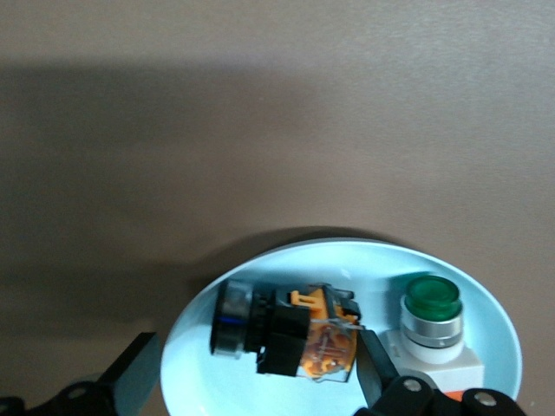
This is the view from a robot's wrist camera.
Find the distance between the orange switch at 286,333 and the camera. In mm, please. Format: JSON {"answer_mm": 136}
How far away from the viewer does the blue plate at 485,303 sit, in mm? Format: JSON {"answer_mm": 152}
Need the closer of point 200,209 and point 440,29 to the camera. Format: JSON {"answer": "point 440,29"}
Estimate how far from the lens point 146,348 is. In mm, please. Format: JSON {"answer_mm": 137}
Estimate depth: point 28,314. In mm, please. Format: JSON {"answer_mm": 181}
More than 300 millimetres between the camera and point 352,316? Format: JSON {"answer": false}
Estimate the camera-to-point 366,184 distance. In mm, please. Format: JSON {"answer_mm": 148}
